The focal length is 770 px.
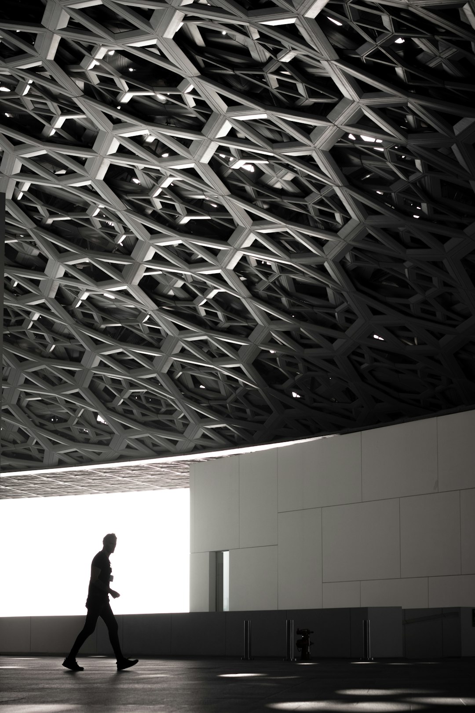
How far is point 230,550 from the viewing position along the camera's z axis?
1120 inches

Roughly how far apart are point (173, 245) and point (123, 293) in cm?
389

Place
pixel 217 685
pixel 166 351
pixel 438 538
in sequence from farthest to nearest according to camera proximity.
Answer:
pixel 166 351, pixel 438 538, pixel 217 685

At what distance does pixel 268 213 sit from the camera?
74.2ft

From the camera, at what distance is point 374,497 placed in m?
23.8

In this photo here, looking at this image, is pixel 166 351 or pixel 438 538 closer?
pixel 438 538

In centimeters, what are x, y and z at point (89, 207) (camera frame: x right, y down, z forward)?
(-480, -480, 2475)

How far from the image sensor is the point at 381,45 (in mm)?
15922

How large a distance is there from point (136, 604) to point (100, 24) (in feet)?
115

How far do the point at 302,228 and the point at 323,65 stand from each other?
6.41 meters

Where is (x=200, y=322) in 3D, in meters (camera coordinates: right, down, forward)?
(-1.44, -1.33, 29.94)

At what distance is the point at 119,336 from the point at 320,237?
41.8 ft

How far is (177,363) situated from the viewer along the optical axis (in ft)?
107

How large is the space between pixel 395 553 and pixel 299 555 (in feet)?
13.1

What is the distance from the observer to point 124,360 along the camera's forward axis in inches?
1346

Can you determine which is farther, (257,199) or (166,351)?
(166,351)

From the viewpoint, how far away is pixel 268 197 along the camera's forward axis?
22469mm

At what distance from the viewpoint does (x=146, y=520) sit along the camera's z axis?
47438 millimetres

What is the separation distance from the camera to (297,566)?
25.7m

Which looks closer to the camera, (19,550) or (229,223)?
(229,223)

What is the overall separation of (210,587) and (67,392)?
11769mm

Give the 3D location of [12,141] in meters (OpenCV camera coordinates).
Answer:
(-6.59, -6.32, 22.48)

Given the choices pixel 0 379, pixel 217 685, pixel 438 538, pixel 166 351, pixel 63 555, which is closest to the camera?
pixel 0 379
